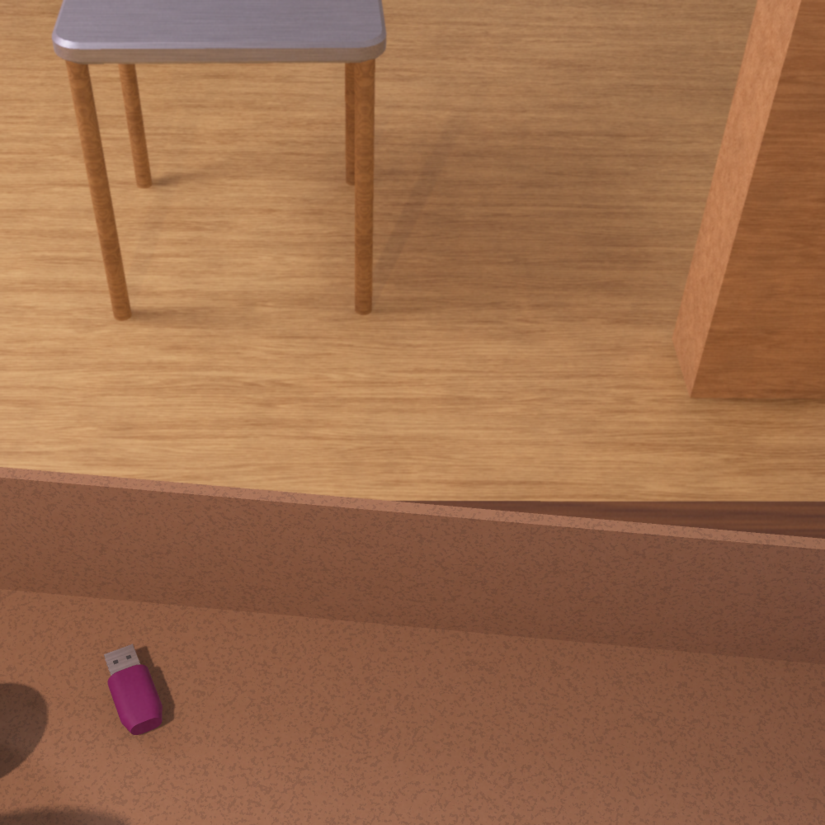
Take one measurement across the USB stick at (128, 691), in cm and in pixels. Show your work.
True span ≈ 1.6 cm
Edges: (112, 698), (152, 682)
Apparent span = √((152 − 112)² + (698 − 682)²) = 43 px
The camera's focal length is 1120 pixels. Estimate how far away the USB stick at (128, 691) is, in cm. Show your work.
Depth = focal length × true span / apparent span = 1120 × 1.6 / 43 = 41.7 cm
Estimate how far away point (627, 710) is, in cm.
44.9
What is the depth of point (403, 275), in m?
1.877
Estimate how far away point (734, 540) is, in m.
0.421
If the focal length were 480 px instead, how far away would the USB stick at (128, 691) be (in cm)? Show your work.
Depth = focal length × true span / apparent span = 480 × 1.6 / 43 = 17.9 cm
